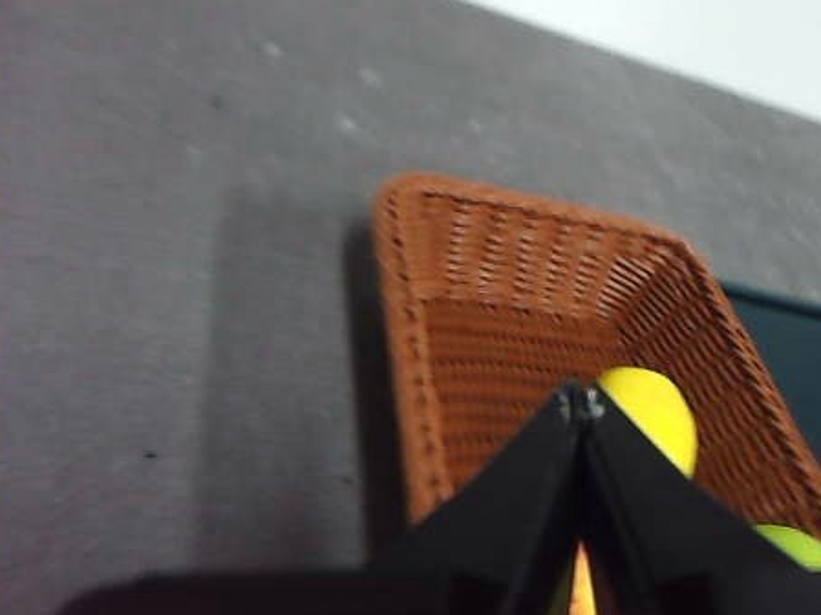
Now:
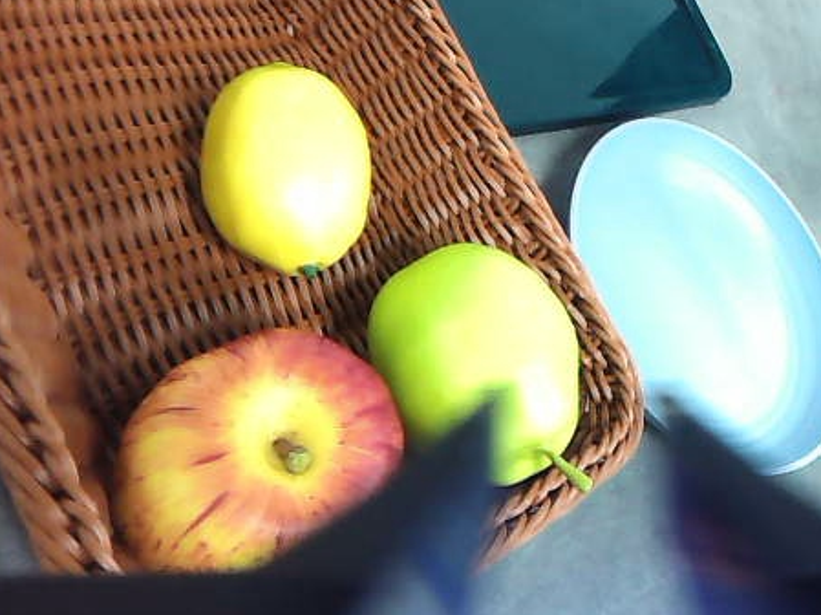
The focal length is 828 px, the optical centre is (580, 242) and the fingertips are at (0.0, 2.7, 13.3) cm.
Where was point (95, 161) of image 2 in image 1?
[495, 425]
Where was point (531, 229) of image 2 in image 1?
out of view
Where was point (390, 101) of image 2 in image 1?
[714, 422]
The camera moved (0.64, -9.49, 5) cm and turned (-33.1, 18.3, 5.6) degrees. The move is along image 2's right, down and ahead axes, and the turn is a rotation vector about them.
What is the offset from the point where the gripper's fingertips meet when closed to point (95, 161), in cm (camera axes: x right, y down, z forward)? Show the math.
In image 1: (495, 425)
Lens distortion: small
With the camera's turn undone = (495, 425) rotated by (33.1, -18.3, -5.6) degrees = (187, -56)
Disparity in y = -56 - 161 = -217 px
Pixels from centre = -56 - 242 = -298 px
Depth = (focal length × move down - pixels from centre × move ahead) / disparity = (828 × (-9.49) - (-298) × 5) / (-217) = (-7857.72 - (-1490)) / (-217) = -6367.72 / (-217) = 29.3 cm
Right of the camera = (x - centre x) × depth / focal length = (95 - 580) × 29.3 / 828 = -17.2 cm
Down from the camera = (y - centre y) × depth / focal length = (161 - 242) × 29.3 / 828 = -2.9 cm
From the fingertips = (right, down, depth) - fingertips = (-17.2, -2.9, 29.3) - (0.0, 2.7, 13.3) = (-17.2, -5.6, 16.0) cm
Between the fingers? no
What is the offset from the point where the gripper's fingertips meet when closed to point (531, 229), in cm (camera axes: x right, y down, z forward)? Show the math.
In image 1: out of view, so can't triangulate
Depth by eye ≈ 33.3 cm
Right of the camera = (x - centre x) × depth / focal length = (531 - 580) × 33.3 / 828 = -2.0 cm
Down from the camera = (y - centre y) × depth / focal length = (229 - 242) × 33.3 / 828 = -0.5 cm
From the fingertips = (right, down, depth) - fingertips = (-2.0, -0.5, 33.3) - (0.0, 2.7, 13.3) = (-2.0, -3.2, 20.0) cm
Between the fingers? no
